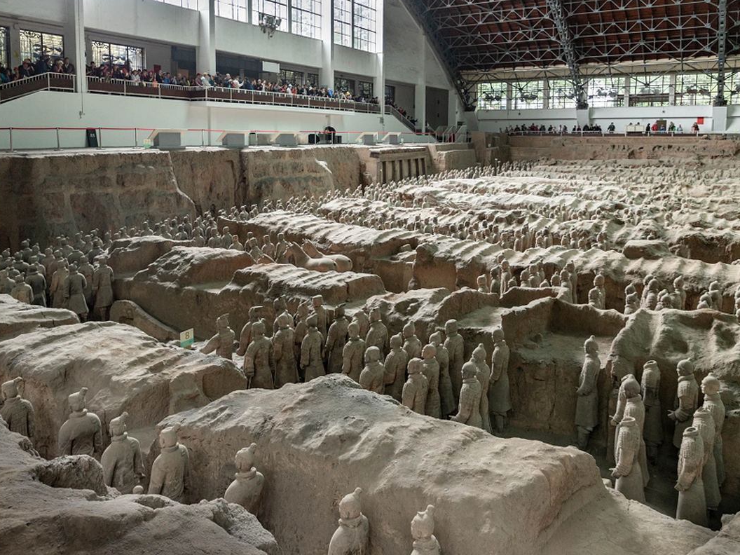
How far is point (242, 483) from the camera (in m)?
3.656
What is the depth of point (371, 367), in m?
5.562
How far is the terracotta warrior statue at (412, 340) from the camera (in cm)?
595.3
